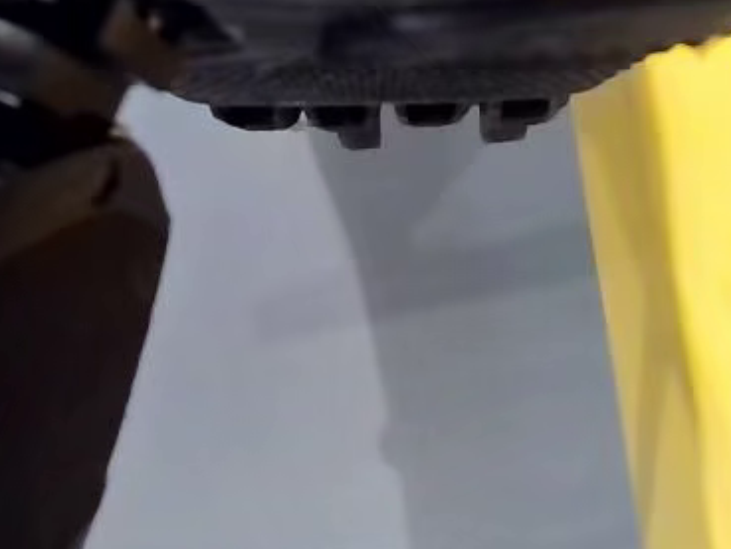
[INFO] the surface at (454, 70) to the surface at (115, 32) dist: 3.6 cm
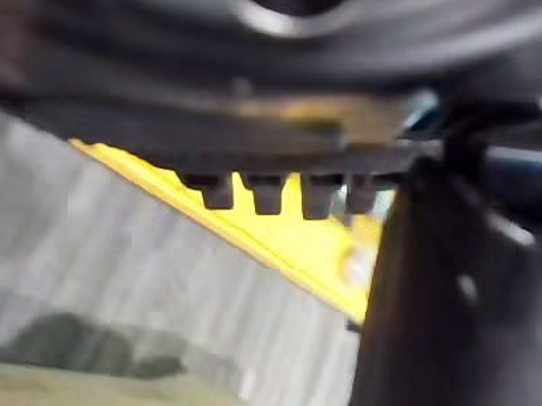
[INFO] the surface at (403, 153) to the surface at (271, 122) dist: 2.6 cm
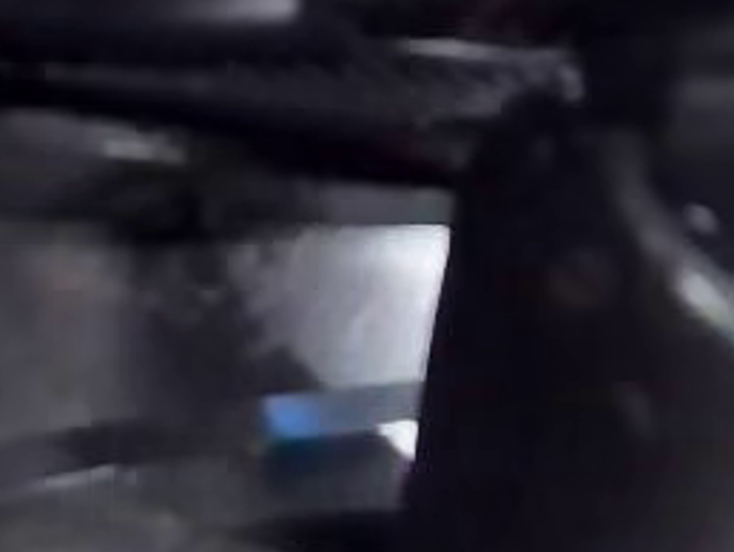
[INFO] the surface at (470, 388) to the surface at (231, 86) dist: 3.0 cm
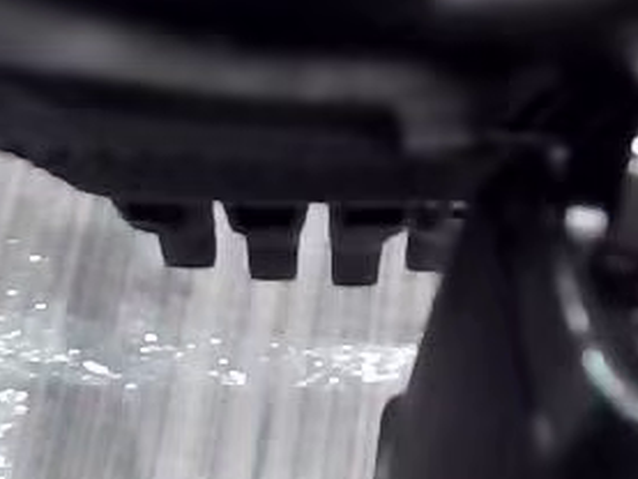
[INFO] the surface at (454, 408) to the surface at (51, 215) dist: 64.2 cm
